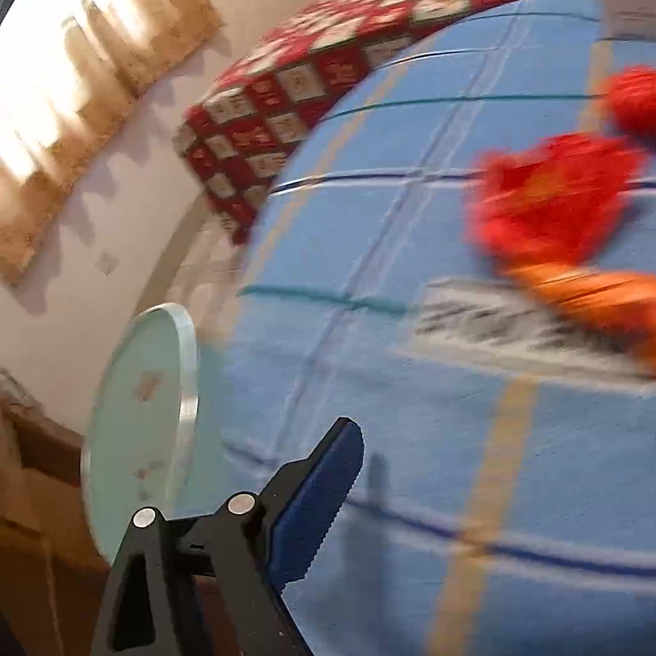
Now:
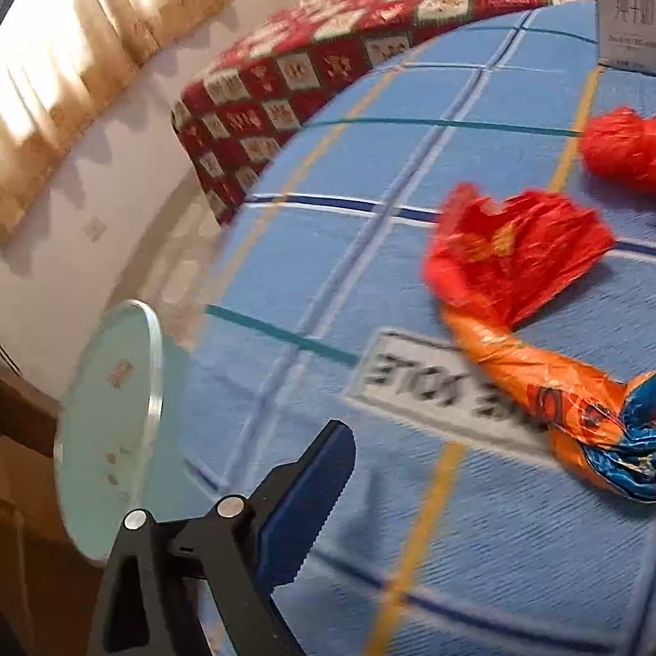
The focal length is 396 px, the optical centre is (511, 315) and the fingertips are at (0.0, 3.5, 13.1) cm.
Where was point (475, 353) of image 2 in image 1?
[534, 289]
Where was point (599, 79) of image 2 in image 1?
[606, 49]
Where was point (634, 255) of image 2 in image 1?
out of view
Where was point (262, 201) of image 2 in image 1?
[291, 186]
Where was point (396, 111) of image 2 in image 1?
[414, 94]
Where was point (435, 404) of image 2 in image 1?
[495, 343]
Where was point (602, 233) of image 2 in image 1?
[635, 173]
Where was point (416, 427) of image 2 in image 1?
[475, 370]
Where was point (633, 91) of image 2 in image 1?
[640, 55]
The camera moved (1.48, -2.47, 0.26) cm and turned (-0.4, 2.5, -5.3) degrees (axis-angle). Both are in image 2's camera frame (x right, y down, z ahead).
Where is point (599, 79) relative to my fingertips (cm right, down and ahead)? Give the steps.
Match in image 1: (606, 49)
Lens distortion: too large to triangulate
Depth ≈ 22.9 cm
Right of the camera ≈ 5.9 cm
Down from the camera ≈ -16.0 cm
From the fingertips = (right, down, depth) - fingertips = (5.9, -16.0, 22.9) - (0.0, 3.5, 13.1) = (5.9, -19.5, 9.8) cm
Between the fingers? no
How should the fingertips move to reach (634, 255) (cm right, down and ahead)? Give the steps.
Match in image 1: out of view, so can't triangulate
Depth ≈ 16.5 cm
Right of the camera ≈ 5.3 cm
Down from the camera ≈ -2.6 cm
From the fingertips = (right, down, depth) - fingertips = (5.3, -2.6, 16.5) - (0.0, 3.5, 13.1) = (5.3, -6.1, 3.4) cm
Between the fingers? no
